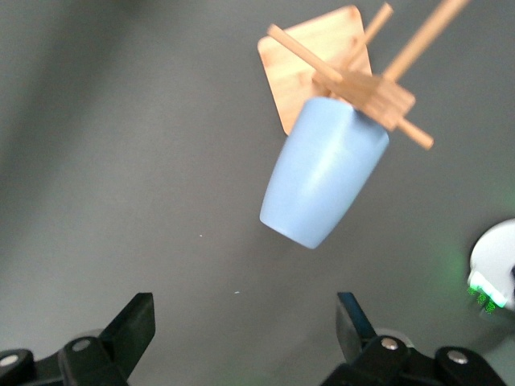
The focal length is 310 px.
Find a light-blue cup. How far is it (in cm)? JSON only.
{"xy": [333, 149], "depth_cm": 22.3}
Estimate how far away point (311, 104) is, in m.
0.246
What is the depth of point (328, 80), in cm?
31.3
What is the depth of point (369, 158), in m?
0.225
